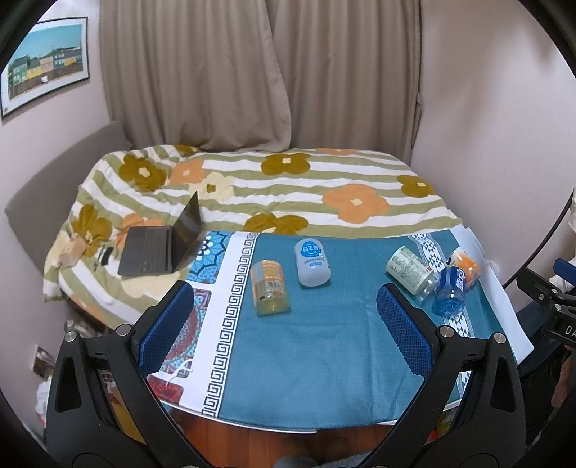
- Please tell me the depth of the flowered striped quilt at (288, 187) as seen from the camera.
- 106.2 cm
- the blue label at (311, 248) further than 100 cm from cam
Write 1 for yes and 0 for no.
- 0
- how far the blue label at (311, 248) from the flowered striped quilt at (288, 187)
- 66.9 cm
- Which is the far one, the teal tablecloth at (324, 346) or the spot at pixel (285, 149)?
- the spot at pixel (285, 149)
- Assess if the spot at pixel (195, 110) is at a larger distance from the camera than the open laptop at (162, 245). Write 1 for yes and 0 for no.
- 1
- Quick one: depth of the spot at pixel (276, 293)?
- 35.8 cm
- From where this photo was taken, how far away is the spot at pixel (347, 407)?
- 23.9 cm
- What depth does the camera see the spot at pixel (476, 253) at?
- 40.5 cm
